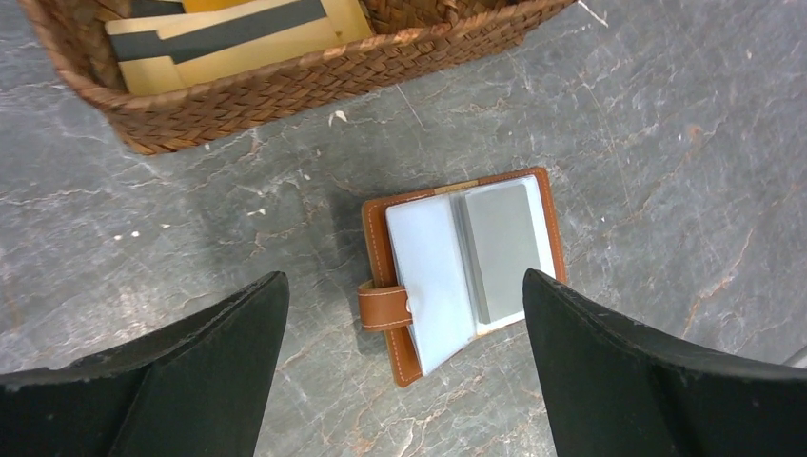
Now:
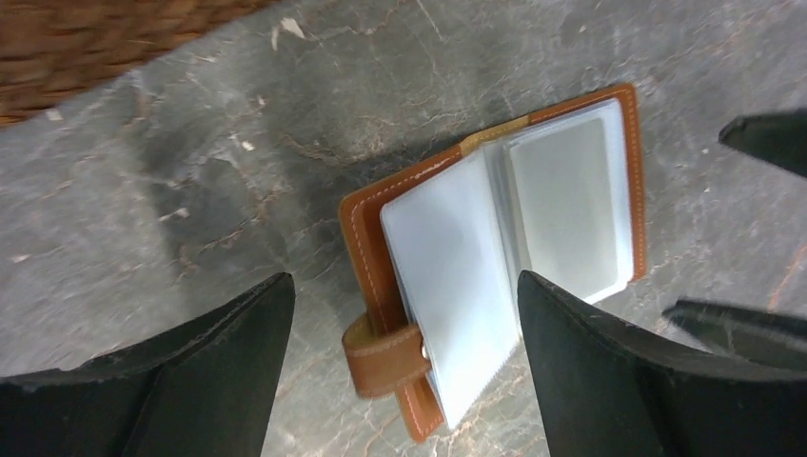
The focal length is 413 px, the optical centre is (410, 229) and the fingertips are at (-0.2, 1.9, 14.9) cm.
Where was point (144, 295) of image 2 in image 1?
[228, 262]
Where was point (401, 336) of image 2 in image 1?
[393, 290]
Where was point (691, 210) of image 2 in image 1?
[599, 261]
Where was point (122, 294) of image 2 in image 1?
[215, 259]
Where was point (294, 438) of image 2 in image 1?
[306, 396]
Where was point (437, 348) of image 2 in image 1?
[416, 307]
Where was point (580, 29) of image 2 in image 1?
[508, 133]
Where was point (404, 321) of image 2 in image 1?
[396, 284]
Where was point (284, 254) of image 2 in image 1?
[318, 249]
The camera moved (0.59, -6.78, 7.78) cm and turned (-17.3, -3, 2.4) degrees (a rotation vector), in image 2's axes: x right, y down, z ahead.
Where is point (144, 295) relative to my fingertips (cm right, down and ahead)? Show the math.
Match in image 1: (228, 262)
Lens distortion: small
Without the rotation = (228, 262) rotated by (17.3, 3, -2.4) degrees = (249, 144)
Disparity in y = 144 - 295 = -151 px
Pixels from centre = 144 - 229 = -85 px
Depth = (focal length * move down - pixels from centre * move ahead) / disparity = (413 * (-6.78) - (-85) * 7.78) / (-151) = (-2800.14 - (-661.3)) / (-151) = -2138.84 / (-151) = 14.2 cm
Right of the camera: about -9.3 cm
Down from the camera: about 2.3 cm
Offset = (right, down, depth) - fingertips = (-9.3, 2.3, 14.2) - (-0.2, 1.9, 14.9) = (-9.1, 0.4, -0.7) cm
Is that point where the fingertips would close? no
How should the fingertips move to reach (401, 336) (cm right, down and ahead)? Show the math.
Match in image 1: (393, 290)
Lens distortion: small
Without the rotation = (393, 290) rotated by (17.3, 3, -2.4) degrees = (415, 165)
Disparity in y = 165 - 336 = -171 px
Pixels from centre = 165 - 229 = -64 px
Depth = (focal length * move down - pixels from centre * move ahead) / disparity = (413 * (-6.78) - (-64) * 7.78) / (-171) = (-2800.14 - (-497.92)) / (-171) = -2302.22 / (-171) = 13.5 cm
Right of the camera = (x - centre x) * depth / focal length = (401 - 410) * 13.5 / 413 = -0.3 cm
Down from the camera = (y - centre y) * depth / focal length = (336 - 229) * 13.5 / 413 = 3.5 cm
Offset = (right, down, depth) - fingertips = (-0.3, 3.5, 13.5) - (-0.2, 1.9, 14.9) = (-0.1, 1.6, -1.4) cm
Is that point where the fingertips would close? yes
